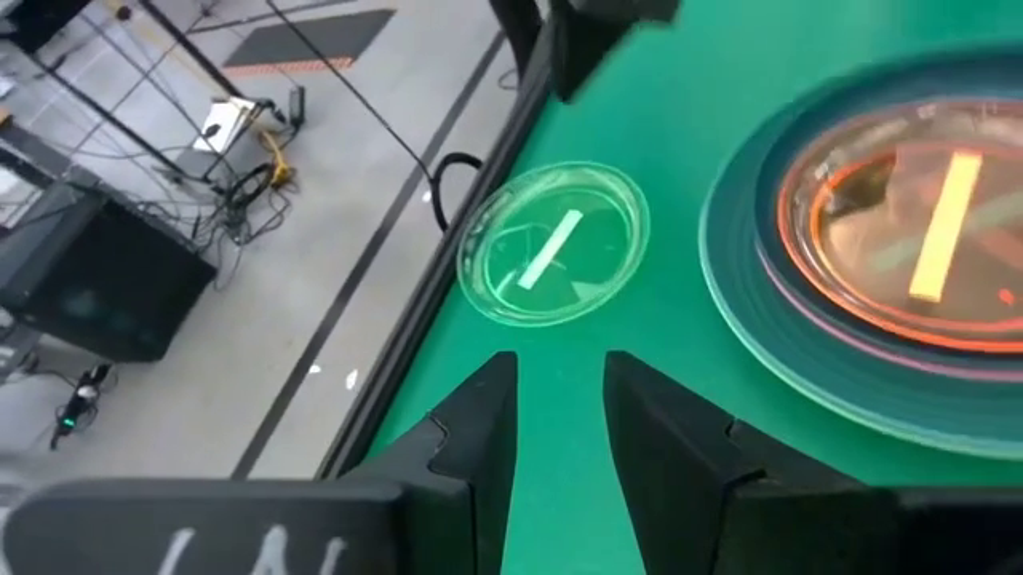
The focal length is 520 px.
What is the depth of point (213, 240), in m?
2.302
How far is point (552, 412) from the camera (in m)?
0.340
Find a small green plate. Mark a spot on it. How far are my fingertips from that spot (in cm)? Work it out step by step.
Where the fingertips would meet: at (563, 383), depth ≈ 11.0 cm
Small green plate: at (552, 246), depth ≈ 41.2 cm
Ahead = object depth - fingertip depth = 41.2 - 11.0 = 30.2 cm
Right of the fingertips ≈ 1.9 cm
Down from the fingertips ≈ -5.5 cm
Straight-line distance = √(ahead² + right² + down²) = √(30.2² + 1.9² + (-5.5)²) = 30.8 cm
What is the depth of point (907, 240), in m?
0.274
